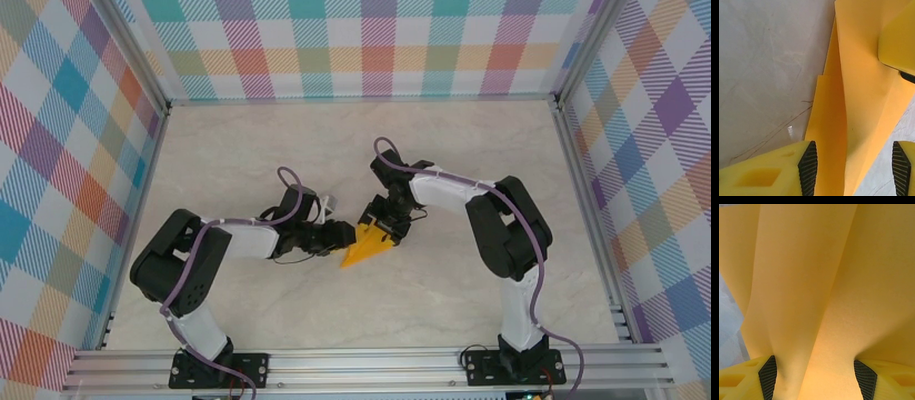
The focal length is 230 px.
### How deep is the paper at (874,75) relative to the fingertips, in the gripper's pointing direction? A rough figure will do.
4 cm

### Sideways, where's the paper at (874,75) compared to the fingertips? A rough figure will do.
1 cm right

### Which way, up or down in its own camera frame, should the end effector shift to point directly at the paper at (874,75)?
up

